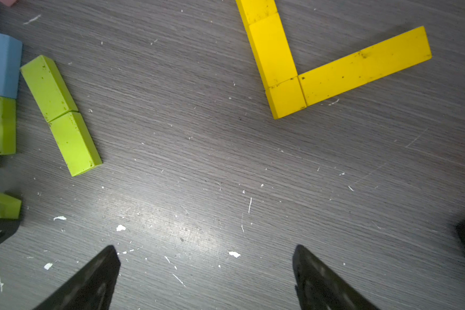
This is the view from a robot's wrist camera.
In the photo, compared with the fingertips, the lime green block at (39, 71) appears higher.
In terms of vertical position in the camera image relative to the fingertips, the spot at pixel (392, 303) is further down.
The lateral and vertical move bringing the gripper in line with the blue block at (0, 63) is 22.8 cm to the left and 8.1 cm up.
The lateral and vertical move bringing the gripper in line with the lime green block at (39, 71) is 18.3 cm to the left and 7.4 cm up.
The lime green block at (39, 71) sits 19.1 cm from the camera.
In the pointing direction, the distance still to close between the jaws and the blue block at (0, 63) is 14.9 cm.
